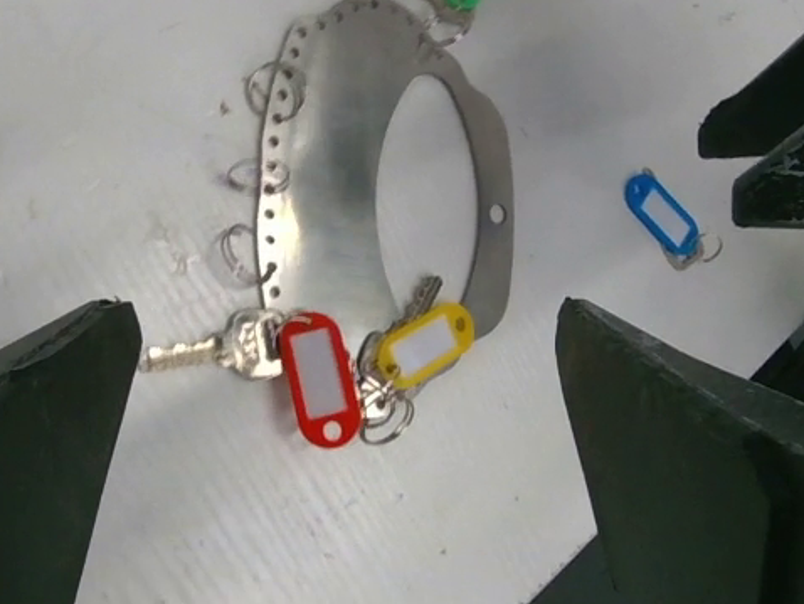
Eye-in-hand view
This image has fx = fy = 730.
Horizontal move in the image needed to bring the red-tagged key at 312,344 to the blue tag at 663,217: right.
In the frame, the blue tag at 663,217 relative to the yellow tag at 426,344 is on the right.
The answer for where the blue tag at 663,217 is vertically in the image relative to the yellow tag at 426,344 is up.
